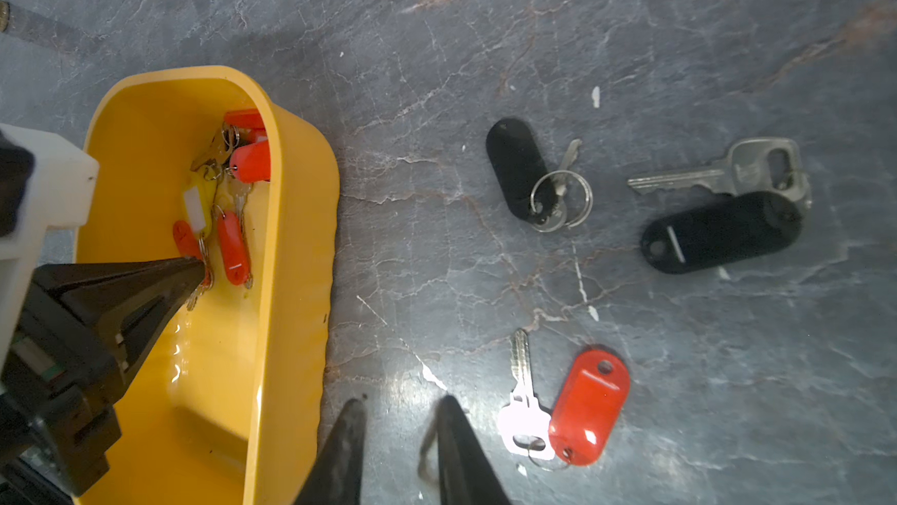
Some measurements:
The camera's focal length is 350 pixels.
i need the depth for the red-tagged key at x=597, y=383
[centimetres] Measured from the camera, the red-tagged key at x=597, y=383 is 14.9 cm away.
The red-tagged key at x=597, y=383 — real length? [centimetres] The object referred to as the red-tagged key at x=597, y=383 is roughly 4.9 cm long.
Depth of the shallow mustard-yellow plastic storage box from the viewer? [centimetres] From where the picture was taken, the shallow mustard-yellow plastic storage box is about 24.9 cm away.
